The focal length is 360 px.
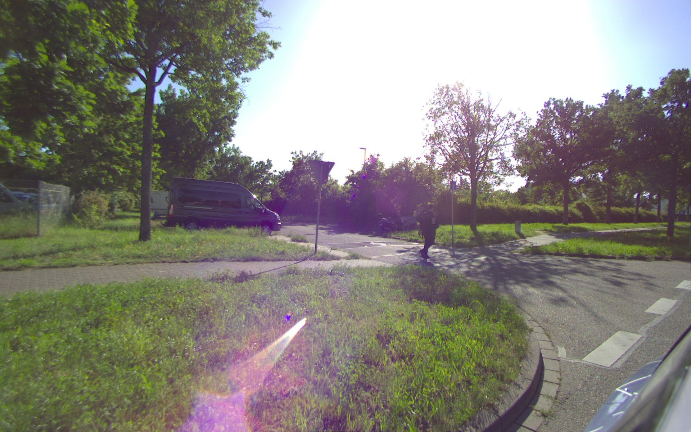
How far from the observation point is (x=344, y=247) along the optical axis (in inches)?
584

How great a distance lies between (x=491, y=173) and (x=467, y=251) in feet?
41.7

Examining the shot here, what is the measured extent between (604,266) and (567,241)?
21.3 ft

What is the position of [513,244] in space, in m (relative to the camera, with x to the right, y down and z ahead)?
(7.81, 1.44, 16.20)

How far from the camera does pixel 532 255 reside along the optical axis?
1269 cm

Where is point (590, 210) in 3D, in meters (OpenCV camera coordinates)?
(32.34, -0.20, 46.26)

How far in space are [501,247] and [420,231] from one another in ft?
17.0

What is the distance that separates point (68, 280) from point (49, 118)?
3.38 meters

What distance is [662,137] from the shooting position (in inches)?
802

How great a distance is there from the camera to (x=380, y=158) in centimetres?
3628

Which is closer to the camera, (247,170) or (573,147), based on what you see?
(573,147)

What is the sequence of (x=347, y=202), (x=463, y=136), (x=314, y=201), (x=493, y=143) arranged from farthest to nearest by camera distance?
(x=314, y=201)
(x=347, y=202)
(x=463, y=136)
(x=493, y=143)

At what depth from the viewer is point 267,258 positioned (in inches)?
365

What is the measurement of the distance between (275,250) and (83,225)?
892 centimetres

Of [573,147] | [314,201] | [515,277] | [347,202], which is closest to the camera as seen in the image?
[515,277]

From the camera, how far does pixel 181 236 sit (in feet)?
37.3

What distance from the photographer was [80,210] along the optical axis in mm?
15294

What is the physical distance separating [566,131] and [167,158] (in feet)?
110

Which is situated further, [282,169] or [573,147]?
[282,169]

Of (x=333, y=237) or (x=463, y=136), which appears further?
(x=463, y=136)

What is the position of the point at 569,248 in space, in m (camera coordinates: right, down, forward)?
(8.78, 1.35, 13.72)

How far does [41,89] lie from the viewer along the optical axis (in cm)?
312

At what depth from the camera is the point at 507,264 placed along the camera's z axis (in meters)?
10.4
